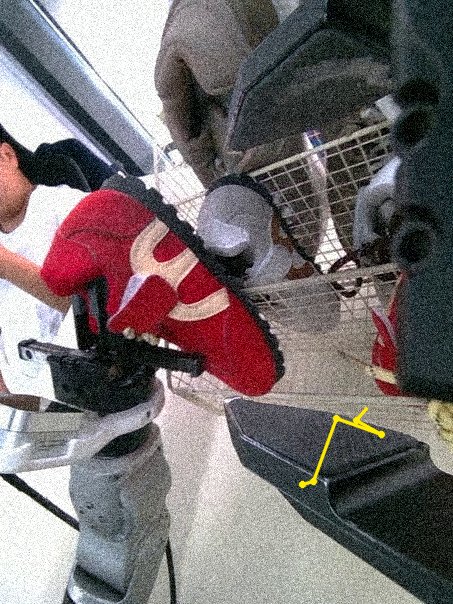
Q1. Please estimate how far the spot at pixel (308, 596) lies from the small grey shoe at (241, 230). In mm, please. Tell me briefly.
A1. Looks like 267 millimetres.

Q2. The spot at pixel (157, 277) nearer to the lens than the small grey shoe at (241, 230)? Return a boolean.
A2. True

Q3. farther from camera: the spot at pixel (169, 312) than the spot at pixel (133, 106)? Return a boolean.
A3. False

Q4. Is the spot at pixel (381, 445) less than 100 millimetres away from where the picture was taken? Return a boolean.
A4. True

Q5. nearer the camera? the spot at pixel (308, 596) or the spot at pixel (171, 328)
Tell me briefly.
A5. The spot at pixel (171, 328) is closer to the camera.

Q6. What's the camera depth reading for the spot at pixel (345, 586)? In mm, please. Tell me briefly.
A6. The depth is 253 millimetres.

